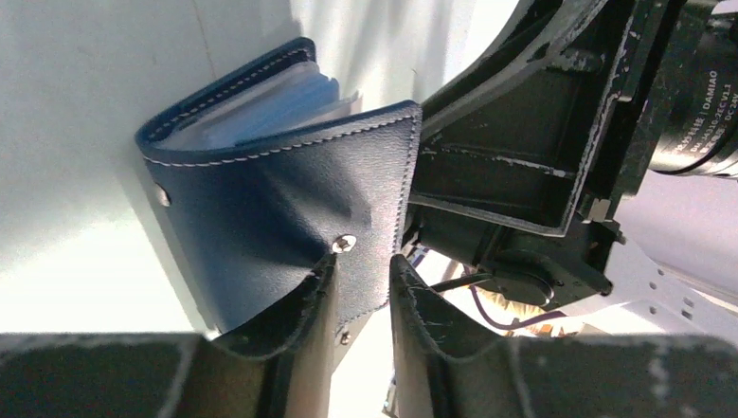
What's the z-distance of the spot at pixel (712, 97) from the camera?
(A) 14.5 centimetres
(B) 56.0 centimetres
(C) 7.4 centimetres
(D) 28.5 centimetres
A
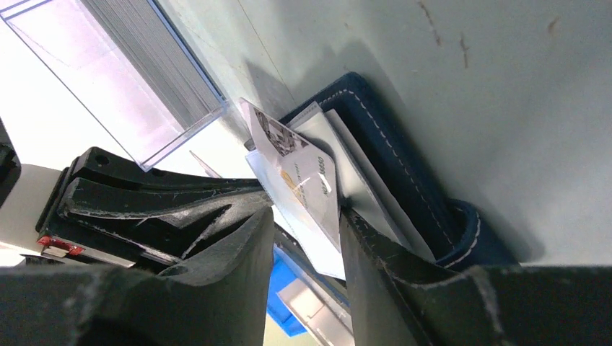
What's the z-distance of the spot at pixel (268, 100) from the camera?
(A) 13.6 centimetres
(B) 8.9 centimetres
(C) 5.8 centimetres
A
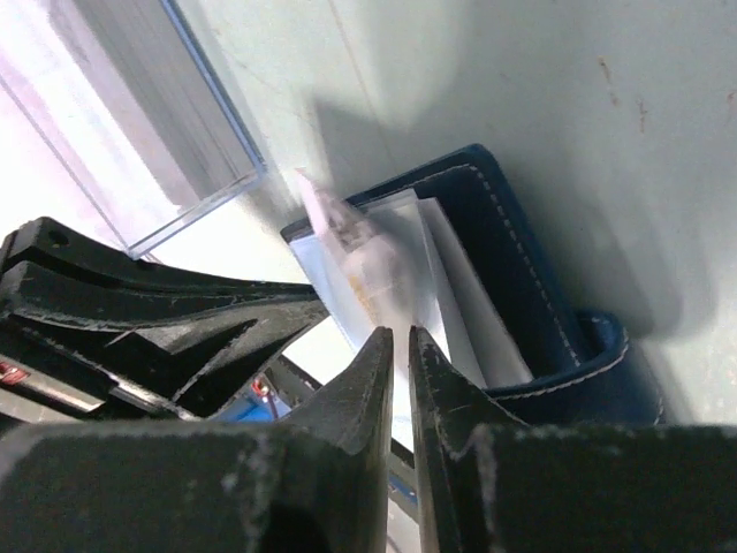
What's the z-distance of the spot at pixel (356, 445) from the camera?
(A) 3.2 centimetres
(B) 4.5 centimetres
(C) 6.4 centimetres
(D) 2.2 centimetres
C
